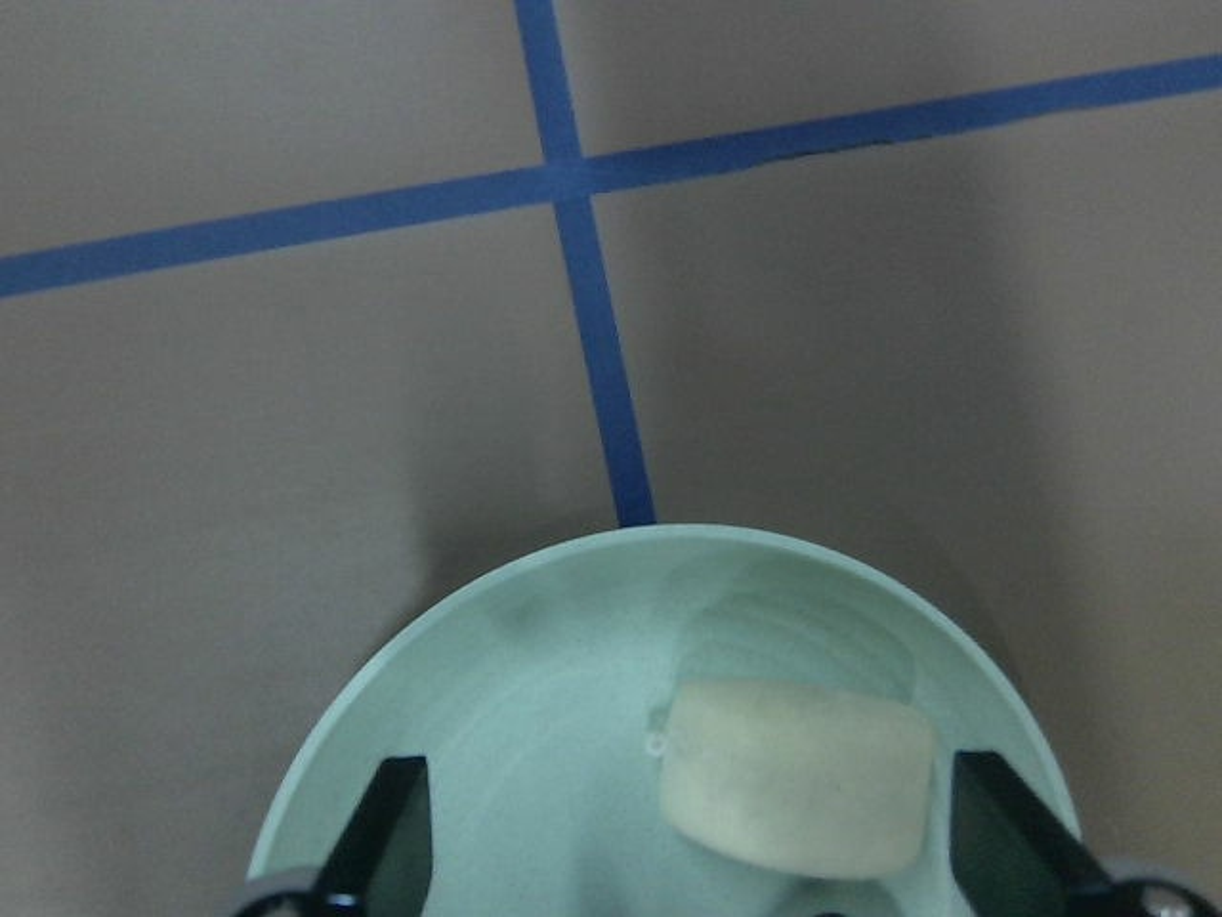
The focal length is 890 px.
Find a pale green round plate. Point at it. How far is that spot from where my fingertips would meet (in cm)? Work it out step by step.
Where the fingertips would meet: at (684, 779), depth ≈ 16.0 cm
Pale green round plate: at (531, 682), depth ≈ 22.2 cm
Ahead = object depth − fingertip depth = 22.2 − 16.0 = 6.2 cm
Right of the fingertips ≈ -3.4 cm
Down from the fingertips ≈ -0.2 cm
Distance = √(ahead² + right² + down²) = √(6.2² + (-3.4)² + (-0.2)²) = 7.1 cm
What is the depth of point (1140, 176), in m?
0.25
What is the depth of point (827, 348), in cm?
23.7
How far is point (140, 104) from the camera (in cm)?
22.1
